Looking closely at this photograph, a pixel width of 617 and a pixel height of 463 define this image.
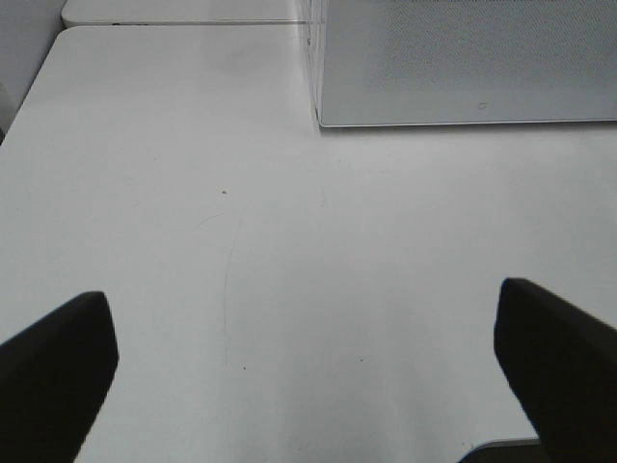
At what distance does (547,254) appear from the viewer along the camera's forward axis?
0.44 meters

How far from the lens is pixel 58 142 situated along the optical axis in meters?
0.54

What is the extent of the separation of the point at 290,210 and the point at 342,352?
155mm

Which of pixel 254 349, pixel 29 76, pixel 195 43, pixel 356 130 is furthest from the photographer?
pixel 195 43

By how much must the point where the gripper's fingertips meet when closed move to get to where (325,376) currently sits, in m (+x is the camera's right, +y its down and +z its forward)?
(0.014, 0.096, 0.246)

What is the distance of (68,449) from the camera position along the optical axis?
100 millimetres

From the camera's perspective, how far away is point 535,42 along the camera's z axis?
1.562ft

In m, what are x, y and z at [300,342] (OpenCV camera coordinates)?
(-0.005, 0.107, 0.385)

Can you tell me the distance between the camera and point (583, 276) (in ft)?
1.41

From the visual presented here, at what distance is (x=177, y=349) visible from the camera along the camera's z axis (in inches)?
14.96

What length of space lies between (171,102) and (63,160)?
143 millimetres

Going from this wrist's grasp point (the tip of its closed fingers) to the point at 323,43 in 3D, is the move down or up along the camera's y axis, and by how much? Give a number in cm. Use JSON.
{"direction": "up", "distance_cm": 19.5}

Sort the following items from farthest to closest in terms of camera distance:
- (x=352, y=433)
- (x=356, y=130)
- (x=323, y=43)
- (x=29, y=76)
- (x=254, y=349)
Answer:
1. (x=29, y=76)
2. (x=356, y=130)
3. (x=323, y=43)
4. (x=254, y=349)
5. (x=352, y=433)

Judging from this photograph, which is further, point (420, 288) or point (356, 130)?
point (356, 130)

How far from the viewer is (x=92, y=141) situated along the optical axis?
1.775 feet

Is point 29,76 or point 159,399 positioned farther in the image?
point 29,76

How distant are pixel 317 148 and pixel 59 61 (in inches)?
15.08

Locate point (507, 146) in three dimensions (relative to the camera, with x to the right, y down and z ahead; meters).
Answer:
(0.227, -0.073, 0.541)

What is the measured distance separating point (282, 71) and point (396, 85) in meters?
0.19

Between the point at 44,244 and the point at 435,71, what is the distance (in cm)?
41.8

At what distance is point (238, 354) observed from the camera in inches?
14.87

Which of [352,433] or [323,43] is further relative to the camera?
[323,43]

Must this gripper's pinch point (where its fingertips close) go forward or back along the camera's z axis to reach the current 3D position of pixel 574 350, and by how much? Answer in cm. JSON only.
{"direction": "back", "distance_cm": 2.9}

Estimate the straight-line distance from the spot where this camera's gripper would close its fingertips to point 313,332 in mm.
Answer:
278

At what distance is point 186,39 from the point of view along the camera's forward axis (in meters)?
0.69

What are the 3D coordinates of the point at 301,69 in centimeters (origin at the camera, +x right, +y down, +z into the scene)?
(-0.7, -18.8, 63.8)

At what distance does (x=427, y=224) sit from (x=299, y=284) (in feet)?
0.47
